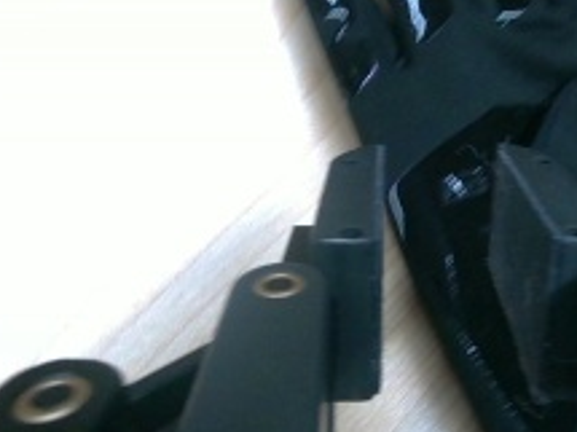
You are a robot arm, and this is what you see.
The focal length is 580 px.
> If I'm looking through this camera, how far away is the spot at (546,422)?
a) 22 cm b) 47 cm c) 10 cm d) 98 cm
c)
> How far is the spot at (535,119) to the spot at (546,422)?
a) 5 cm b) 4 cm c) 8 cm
c)
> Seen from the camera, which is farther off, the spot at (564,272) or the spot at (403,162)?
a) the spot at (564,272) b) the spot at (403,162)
b)
